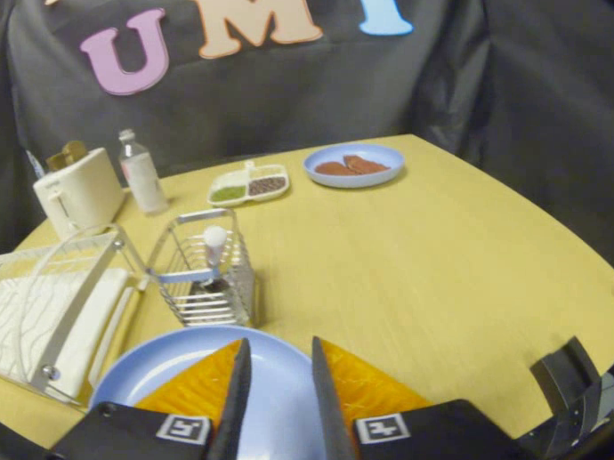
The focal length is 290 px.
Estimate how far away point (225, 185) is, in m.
0.57
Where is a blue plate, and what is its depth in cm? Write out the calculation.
Position in the image: (384, 155)
Edge pixels: (305, 169), (404, 162)
Apparent span = √((404 − 305)² + (169 − 162)²) = 99 px
Actual span ≈ 19.4 cm
Distance from the camera = focal length × actual span / apparent span = 290 × 19.4 / 99 = 56.8 cm
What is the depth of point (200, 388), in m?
0.09
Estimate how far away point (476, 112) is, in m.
0.72
